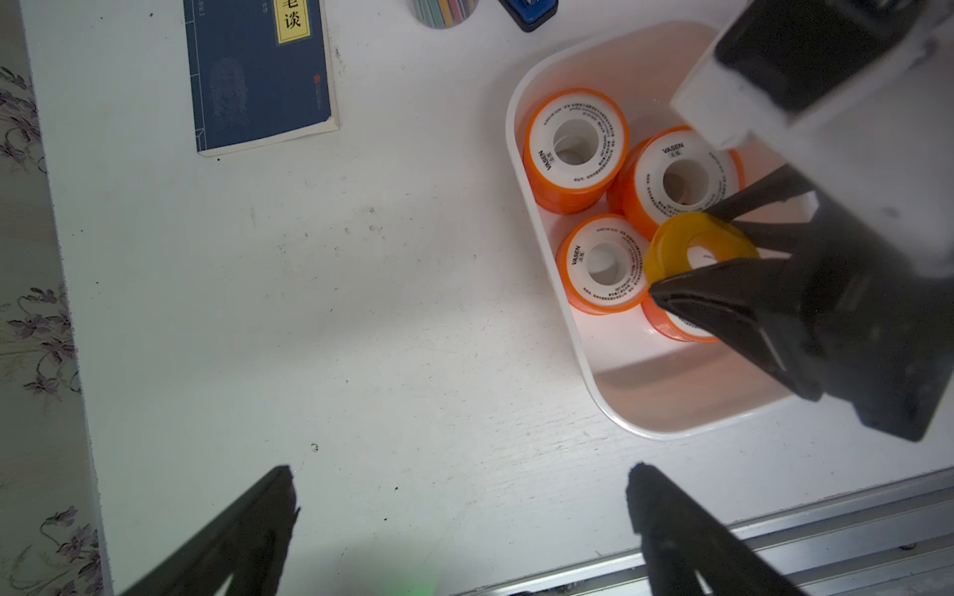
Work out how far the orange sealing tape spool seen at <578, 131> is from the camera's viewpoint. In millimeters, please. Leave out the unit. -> 241
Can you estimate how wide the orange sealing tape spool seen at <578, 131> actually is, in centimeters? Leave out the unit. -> 6.7
